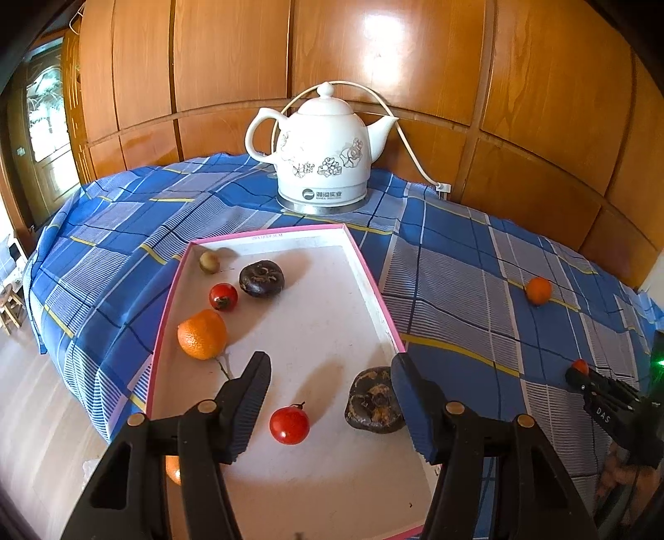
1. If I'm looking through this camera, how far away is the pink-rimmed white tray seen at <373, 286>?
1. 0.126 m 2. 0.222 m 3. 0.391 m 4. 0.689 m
2
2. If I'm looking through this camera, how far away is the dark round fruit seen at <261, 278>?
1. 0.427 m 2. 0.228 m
2
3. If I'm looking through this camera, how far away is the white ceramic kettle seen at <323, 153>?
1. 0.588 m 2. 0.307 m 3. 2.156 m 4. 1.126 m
2
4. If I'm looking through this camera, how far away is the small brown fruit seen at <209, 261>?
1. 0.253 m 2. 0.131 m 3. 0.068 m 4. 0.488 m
1
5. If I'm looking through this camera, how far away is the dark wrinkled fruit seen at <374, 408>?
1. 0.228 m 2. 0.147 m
2
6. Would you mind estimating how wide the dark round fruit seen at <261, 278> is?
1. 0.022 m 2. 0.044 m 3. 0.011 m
2
